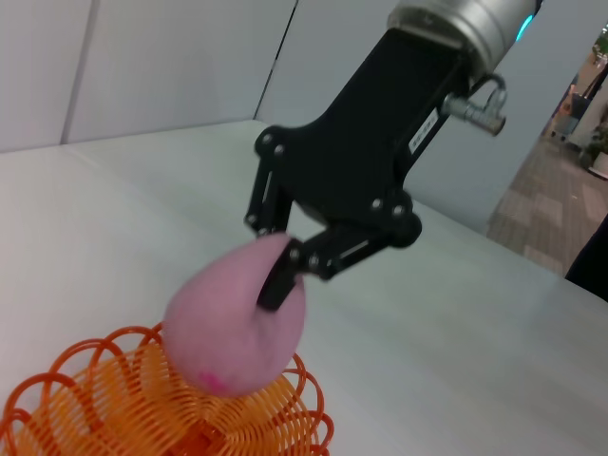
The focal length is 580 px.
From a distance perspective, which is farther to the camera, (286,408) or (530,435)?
(530,435)

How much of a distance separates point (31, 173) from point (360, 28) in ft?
1.591

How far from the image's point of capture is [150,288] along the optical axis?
0.399 m

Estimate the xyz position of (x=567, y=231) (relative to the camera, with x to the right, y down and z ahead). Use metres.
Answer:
(1.281, 0.003, 2.772)

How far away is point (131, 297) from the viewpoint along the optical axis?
381mm

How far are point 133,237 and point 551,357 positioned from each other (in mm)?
389

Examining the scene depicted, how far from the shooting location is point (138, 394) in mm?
278

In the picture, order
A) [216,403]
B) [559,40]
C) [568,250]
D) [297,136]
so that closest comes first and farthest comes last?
[297,136]
[216,403]
[559,40]
[568,250]

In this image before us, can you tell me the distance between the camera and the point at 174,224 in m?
0.490

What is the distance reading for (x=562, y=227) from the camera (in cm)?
278.8

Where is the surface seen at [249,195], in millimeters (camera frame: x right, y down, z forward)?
(-51, -37, 606)

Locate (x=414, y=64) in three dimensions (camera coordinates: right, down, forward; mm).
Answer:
(48, -68, 239)

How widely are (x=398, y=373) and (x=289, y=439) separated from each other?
15.6cm

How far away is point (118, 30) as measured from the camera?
52.7cm

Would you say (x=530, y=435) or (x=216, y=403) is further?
(x=530, y=435)

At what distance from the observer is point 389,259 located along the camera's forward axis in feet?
1.959

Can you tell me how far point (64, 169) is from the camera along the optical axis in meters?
0.501

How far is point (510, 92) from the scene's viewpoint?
73.6 cm

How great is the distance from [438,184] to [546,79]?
0.610 feet

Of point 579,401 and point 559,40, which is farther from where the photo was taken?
point 559,40

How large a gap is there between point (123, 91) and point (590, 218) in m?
3.160

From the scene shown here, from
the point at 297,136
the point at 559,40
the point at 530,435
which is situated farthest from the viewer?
the point at 559,40

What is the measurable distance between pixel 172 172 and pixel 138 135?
8.4 cm
